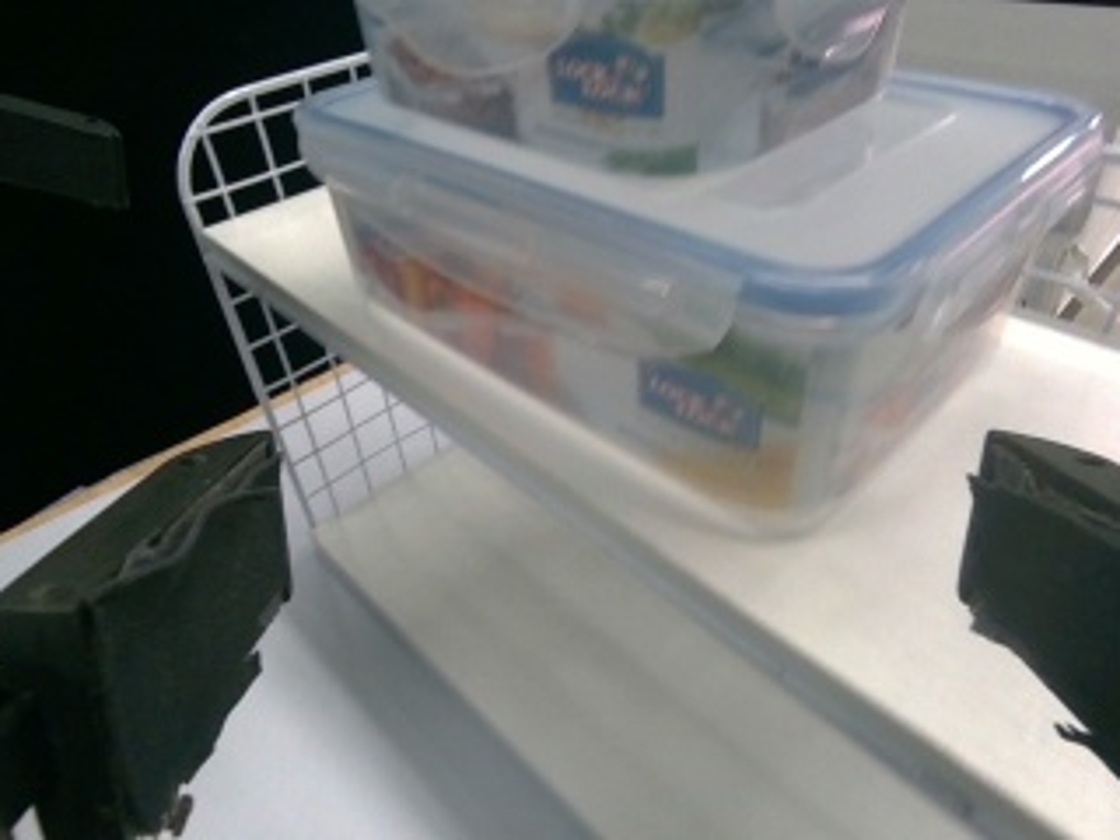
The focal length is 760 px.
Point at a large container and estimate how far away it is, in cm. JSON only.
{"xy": [638, 85], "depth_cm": 13.8}
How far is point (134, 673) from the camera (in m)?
0.064
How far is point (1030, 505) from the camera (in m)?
0.079
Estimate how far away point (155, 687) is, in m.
0.066
